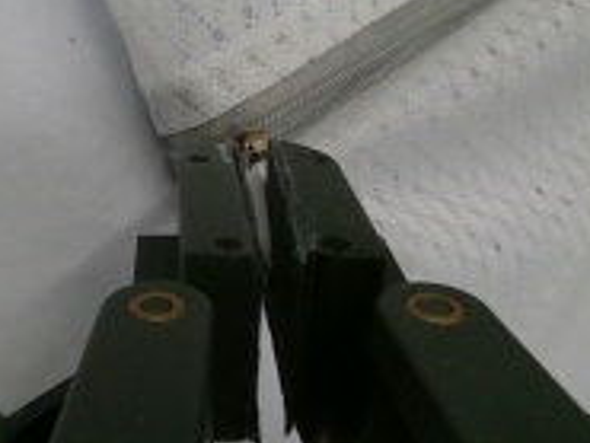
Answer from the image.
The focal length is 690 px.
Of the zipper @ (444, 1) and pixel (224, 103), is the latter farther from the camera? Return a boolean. False
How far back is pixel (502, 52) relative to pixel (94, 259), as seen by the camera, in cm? 5.4 centimeters.
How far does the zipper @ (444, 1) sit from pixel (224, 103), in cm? 7.8 centimeters.
